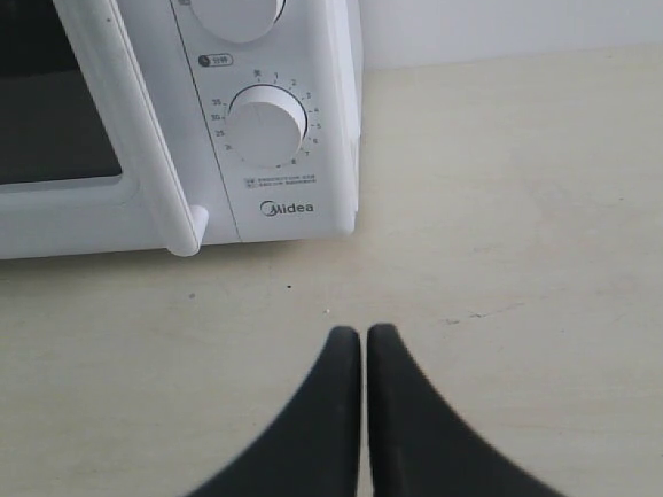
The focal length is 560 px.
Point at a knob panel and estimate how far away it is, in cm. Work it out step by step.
Location: (266, 126)
Opposite edges: (266, 85), (266, 167)
Apparent size = 167 − 85 = 82 px
Physical size ≈ 5.0 cm
Distance from the camera = focal length × physical size ÷ apparent size = 560 × 5.0 ÷ 82 = 34.1 cm
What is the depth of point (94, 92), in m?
0.30
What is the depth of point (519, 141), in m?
0.52
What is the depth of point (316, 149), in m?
0.35
